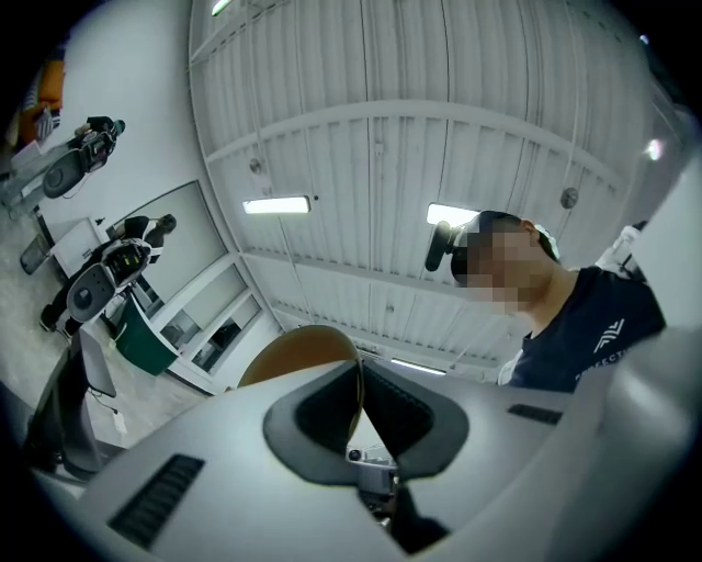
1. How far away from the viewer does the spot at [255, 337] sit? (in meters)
about 3.982 meters
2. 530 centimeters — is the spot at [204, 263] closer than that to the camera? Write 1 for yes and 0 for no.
1
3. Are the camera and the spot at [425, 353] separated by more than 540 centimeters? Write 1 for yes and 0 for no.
0
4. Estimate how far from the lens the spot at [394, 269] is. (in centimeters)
about 227.6 centimeters
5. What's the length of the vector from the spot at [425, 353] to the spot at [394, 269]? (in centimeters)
about 204.2 centimeters
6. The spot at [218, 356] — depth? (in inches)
about 123.4 inches
